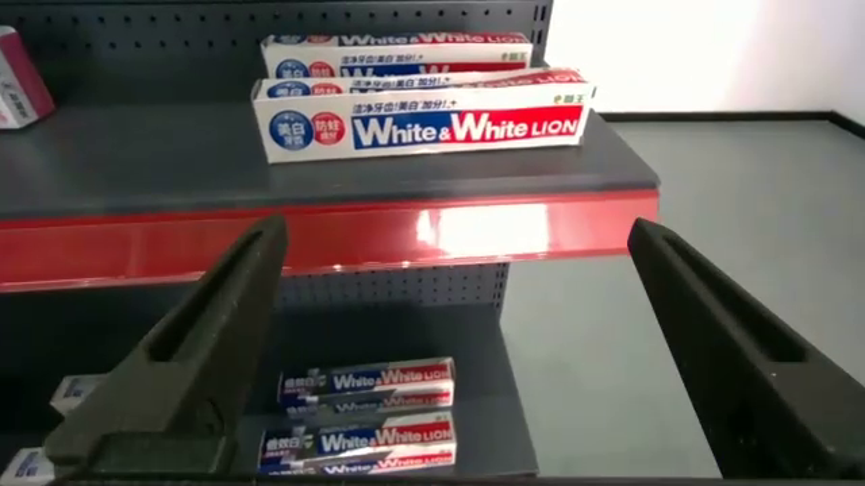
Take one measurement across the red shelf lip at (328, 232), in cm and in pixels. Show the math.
Actual span ~ 4.0 cm
Edge pixels: (327, 206), (330, 272)
Apparent span = sqrt((330 - 327)**2 + (272 - 206)**2) = 66 px
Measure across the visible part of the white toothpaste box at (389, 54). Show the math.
Actual span ~ 21.3 cm
Edge pixels: (264, 57), (531, 52)
Apparent span = sqrt((531 - 264)**2 + (57 - 52)**2) = 267 px
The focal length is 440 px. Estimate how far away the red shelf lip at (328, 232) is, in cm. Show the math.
Depth = focal length * actual span / apparent span = 440 * 4.0 / 66 = 26.7 cm
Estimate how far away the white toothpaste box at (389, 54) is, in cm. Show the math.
Depth = focal length * actual span / apparent span = 440 * 21.3 / 267 = 35.1 cm
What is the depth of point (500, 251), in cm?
27.2
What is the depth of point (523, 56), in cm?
36.0
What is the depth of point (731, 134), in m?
2.349
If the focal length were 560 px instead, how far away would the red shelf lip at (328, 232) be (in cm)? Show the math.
Depth = focal length * actual span / apparent span = 560 * 4.0 / 66 = 33.9 cm
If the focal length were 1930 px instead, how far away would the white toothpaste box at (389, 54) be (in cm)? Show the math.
Depth = focal length * actual span / apparent span = 1930 * 21.3 / 267 = 154.0 cm
